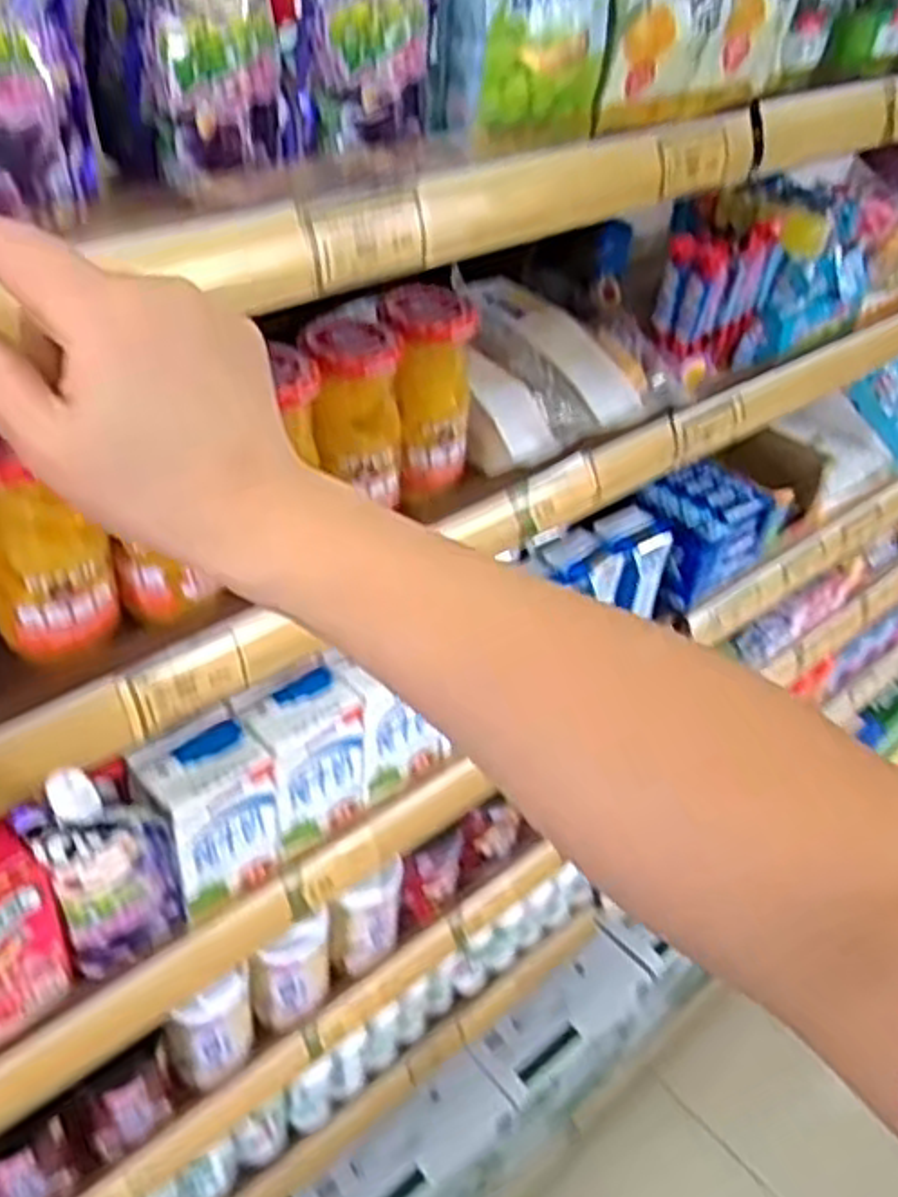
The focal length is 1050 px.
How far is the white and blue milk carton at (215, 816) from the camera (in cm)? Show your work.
Endpoints: (185, 727), (251, 890)
Actual size ≈ 10.3 cm
Apparent size = √((251 - 185)² + (890 - 727)²) = 176 px
Distance from the camera = focal length × actual size / apparent size = 1050 × 10.3 / 176 = 61.4 cm
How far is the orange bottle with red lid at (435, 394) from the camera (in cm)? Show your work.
Endpoints: (425, 283), (449, 491)
Actual size ≈ 13.0 cm
Apparent size = √((449 - 425)² + (491 - 283)²) = 209 px
Distance from the camera = focal length × actual size / apparent size = 1050 × 13.0 / 209 = 65.3 cm
